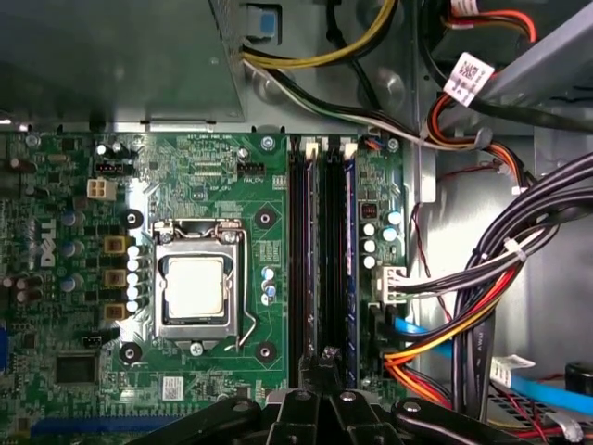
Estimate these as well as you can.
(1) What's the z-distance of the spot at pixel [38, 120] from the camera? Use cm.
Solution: It's 21.1 cm away.
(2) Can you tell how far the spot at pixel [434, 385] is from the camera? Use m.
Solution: Somewhere near 0.169 m.
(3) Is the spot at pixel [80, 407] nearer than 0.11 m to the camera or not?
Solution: no
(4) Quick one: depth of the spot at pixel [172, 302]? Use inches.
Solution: The depth is 7.9 in.
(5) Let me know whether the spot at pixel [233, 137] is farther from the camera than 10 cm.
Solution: yes
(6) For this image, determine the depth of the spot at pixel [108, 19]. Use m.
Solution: Roughly 0.117 m from the viewpoint.
